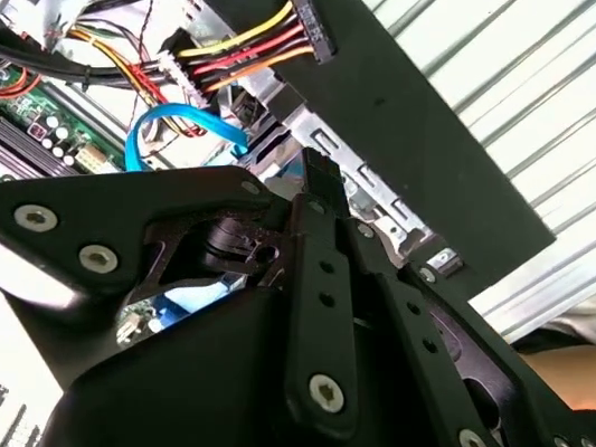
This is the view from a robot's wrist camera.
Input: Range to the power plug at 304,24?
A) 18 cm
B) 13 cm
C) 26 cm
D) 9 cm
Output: B
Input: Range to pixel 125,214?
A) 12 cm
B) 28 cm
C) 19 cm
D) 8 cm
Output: D
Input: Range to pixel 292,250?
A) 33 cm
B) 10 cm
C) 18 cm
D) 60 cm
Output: B
